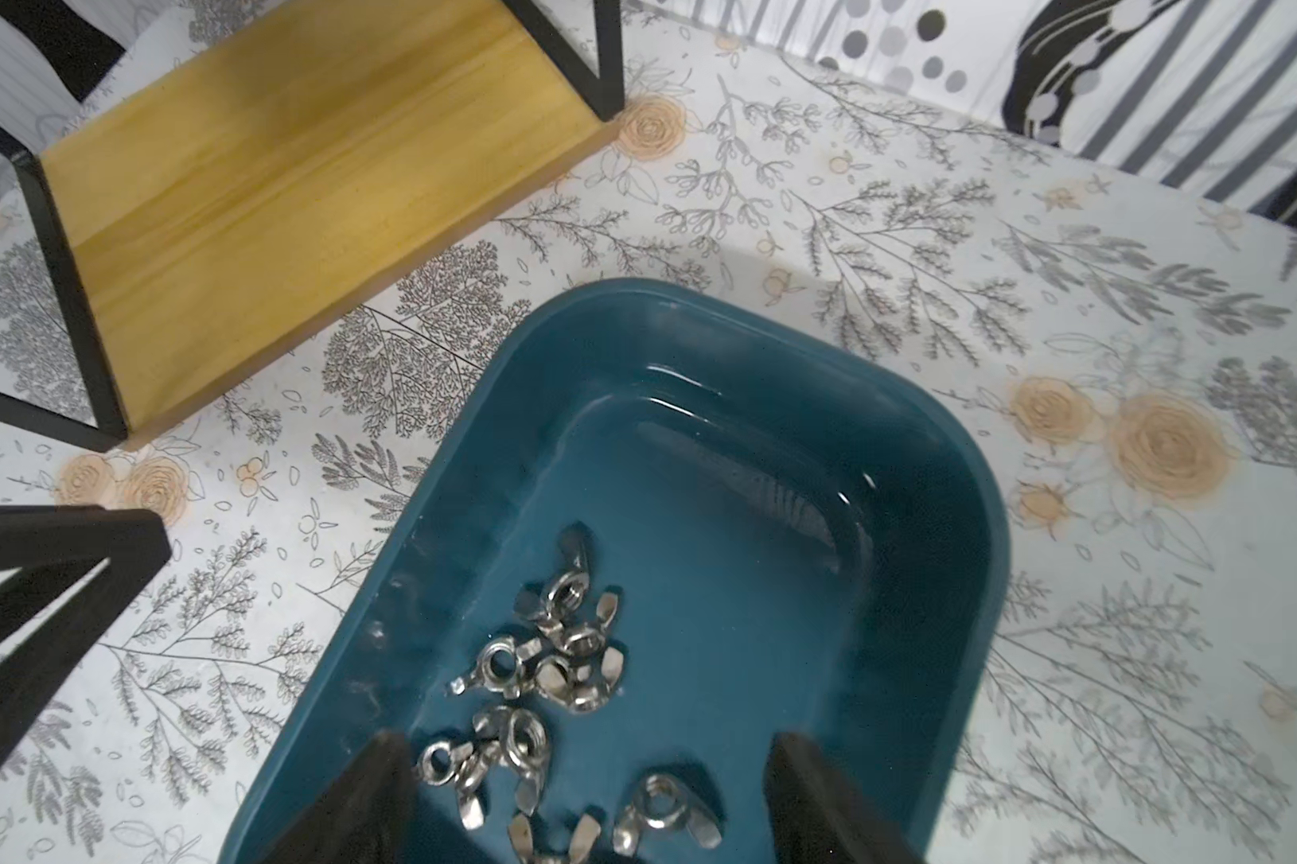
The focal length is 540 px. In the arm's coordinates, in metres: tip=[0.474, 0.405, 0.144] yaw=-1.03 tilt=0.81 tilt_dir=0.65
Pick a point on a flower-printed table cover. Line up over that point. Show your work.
Flower-printed table cover: at (1123, 327)
Going straight down, the gripper lands at: (625, 708)
Gap right in the picture ≈ 0.211 m
Gap up in the picture ≈ 0.142 m
Picture right, in the arm's axes = (cos(yaw), sin(yaw)) = (cos(-1.03), sin(-1.03)) = (0.515, -0.857)
Picture up, in the arm's axes = (-sin(yaw), cos(yaw)) = (0.857, 0.515)
Move = gap right · picture right + gap up · picture up = 0.211 · (0.515, -0.857) + 0.142 · (0.857, 0.515) = (0.230, -0.108) m
New position = tip + move = (0.474, 0.405) + (0.230, -0.108) = (0.704, 0.297) m
Distance to move = √(0.230² + (-0.108)²) = 0.254 m
Lined up before moving (within 0.02 m)? 0.254 ≥ 0.02, so no
